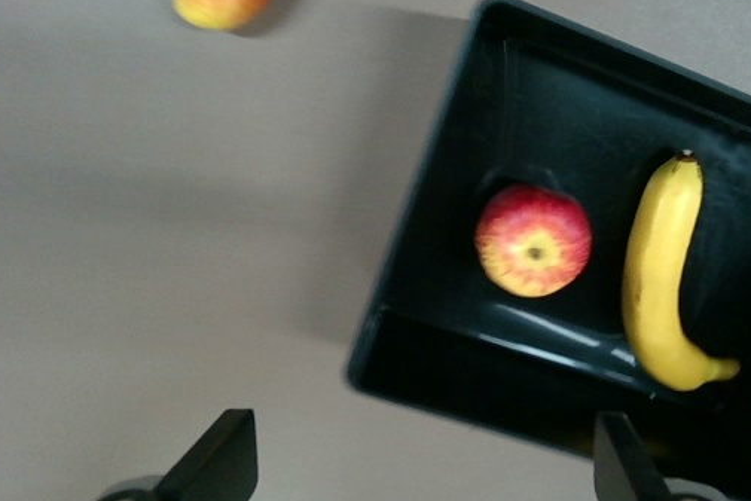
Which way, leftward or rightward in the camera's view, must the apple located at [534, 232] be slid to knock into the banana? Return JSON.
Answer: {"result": "rightward"}
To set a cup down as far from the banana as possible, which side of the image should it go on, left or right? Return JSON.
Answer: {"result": "left"}
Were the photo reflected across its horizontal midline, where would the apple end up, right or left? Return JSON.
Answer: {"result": "right"}
